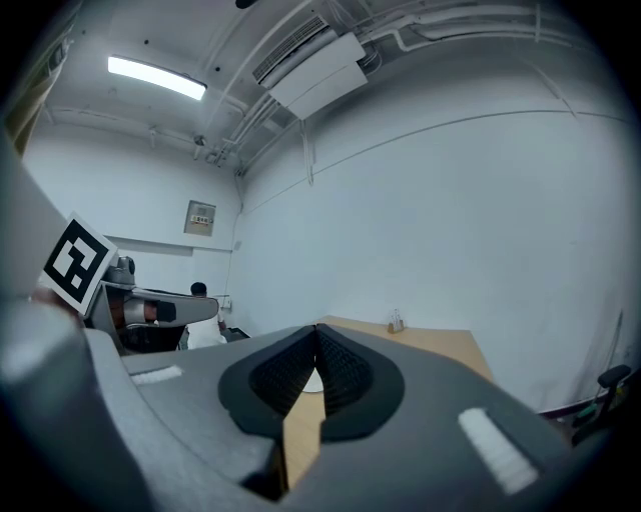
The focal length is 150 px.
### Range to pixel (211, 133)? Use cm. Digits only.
149.0

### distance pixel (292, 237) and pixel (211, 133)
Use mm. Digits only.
1912

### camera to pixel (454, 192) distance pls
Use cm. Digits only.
67.2

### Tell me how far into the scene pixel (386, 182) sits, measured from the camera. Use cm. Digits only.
94.3

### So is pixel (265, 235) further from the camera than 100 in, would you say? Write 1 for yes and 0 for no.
0

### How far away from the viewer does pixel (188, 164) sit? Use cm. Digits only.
169.9

